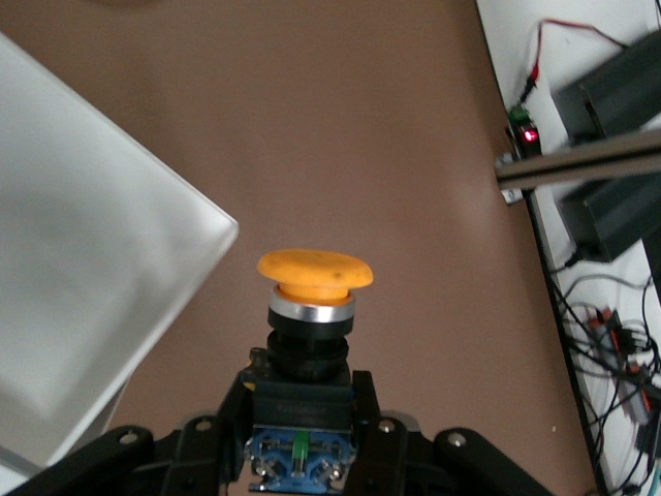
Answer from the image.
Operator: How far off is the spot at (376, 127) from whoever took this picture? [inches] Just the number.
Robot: 21.7
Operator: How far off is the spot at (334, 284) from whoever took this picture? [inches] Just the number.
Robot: 5.3
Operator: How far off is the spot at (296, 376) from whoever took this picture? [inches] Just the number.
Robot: 5.3
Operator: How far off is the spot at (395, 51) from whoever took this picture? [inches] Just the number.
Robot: 21.7
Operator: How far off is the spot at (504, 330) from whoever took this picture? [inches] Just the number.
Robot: 24.8
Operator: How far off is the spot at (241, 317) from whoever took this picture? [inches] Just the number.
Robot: 20.1
